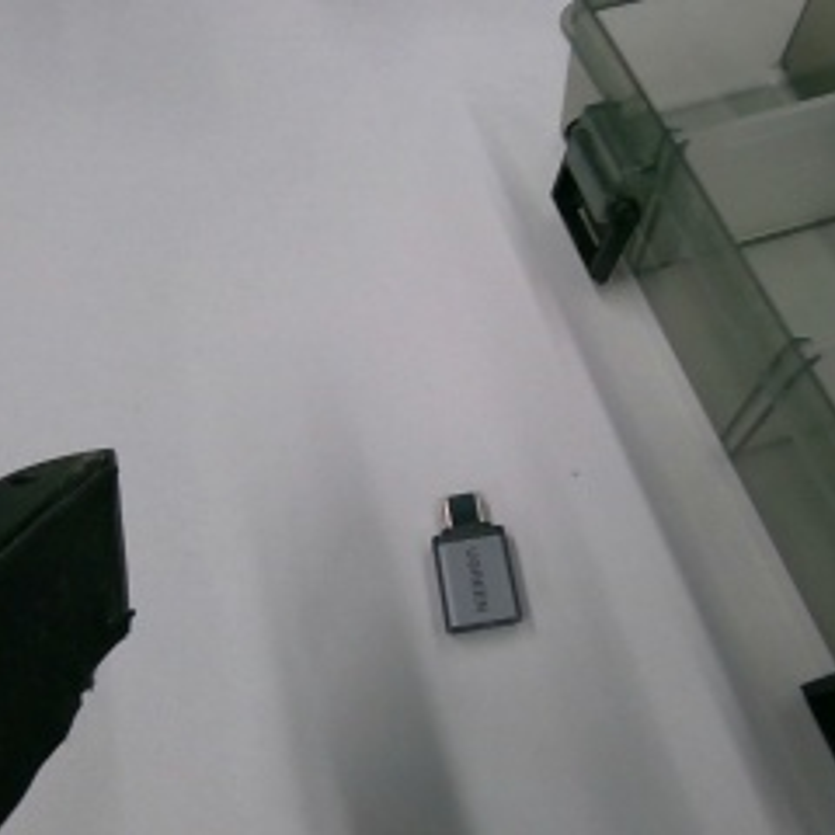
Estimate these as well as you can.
Question: width of the small grey USB adapter? Tell me briefly.
Answer: Close to 0.5 in.

Question: From the camera, how far is the small grey USB adapter? Tell me briefly.
Answer: About 5.7 in from the camera.

